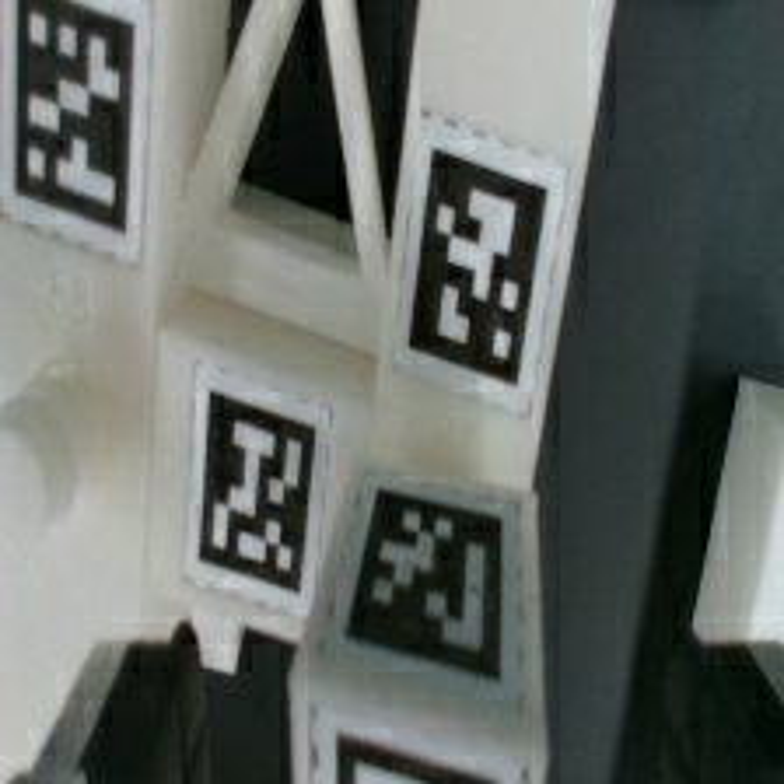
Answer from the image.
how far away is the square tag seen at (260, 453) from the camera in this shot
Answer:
Close to 10 cm.
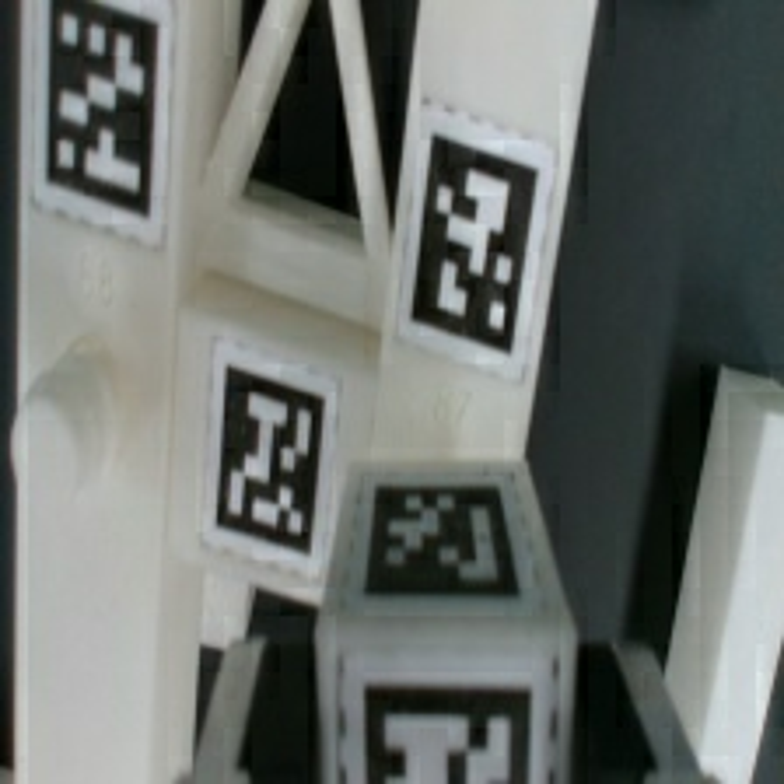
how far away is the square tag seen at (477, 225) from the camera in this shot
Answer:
Close to 10 cm.
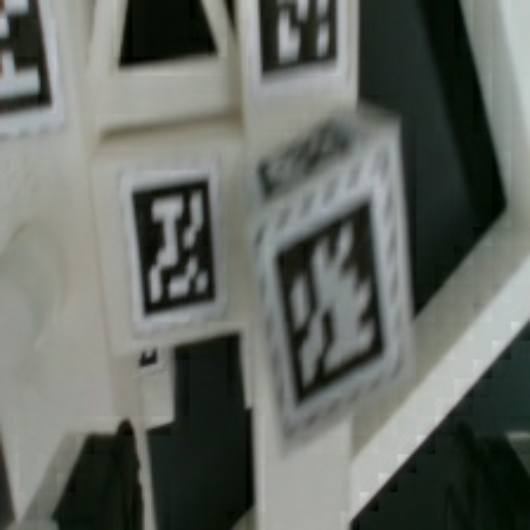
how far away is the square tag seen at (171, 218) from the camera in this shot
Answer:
Close to 11 cm.
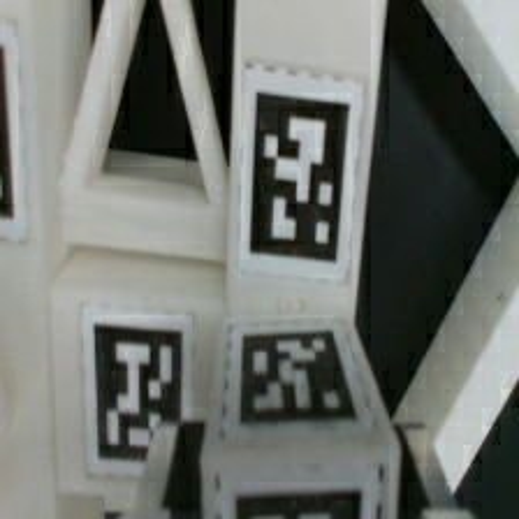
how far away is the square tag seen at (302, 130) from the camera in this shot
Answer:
Close to 7 cm.
